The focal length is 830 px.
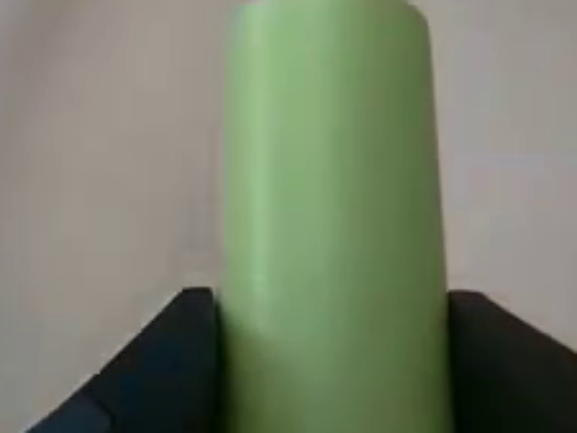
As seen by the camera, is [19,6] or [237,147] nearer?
[237,147]

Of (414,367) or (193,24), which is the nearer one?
(414,367)

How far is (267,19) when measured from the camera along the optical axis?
10.7 centimetres

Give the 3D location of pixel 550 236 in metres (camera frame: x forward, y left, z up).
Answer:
(0.235, -0.071, -0.005)

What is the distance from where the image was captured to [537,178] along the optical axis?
0.24 m

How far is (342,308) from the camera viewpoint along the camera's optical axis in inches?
3.79

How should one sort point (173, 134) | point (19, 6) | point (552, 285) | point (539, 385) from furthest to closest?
point (19, 6) > point (173, 134) > point (552, 285) > point (539, 385)

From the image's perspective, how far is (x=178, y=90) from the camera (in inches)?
10.64

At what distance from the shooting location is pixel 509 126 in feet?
0.82

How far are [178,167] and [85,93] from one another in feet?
0.15

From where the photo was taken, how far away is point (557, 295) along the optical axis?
228 mm

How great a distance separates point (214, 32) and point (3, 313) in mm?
114

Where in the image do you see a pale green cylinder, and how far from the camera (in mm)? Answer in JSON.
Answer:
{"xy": [337, 231], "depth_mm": 99}

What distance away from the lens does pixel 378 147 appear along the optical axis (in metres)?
0.10

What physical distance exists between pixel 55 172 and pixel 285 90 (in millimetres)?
178

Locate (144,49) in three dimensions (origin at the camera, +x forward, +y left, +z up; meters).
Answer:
(0.279, 0.049, 0.057)

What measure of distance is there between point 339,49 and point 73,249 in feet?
0.55

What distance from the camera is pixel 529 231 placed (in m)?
0.24
